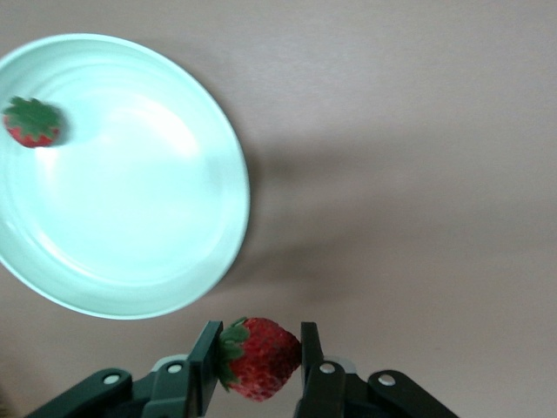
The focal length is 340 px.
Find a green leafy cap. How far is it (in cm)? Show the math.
Position in the image: (231, 349)
Endpoints: (222, 384), (238, 318)
Span in the image = √((238 - 222)² + (384 - 318)²) = 68 px
Physical span ≈ 2.7 cm
Depth = focal length · physical span / span in the image = 340 · 2.7 / 68 = 13.5 cm
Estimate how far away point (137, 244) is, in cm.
26.1
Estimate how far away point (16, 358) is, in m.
0.300
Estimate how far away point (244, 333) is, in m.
0.141
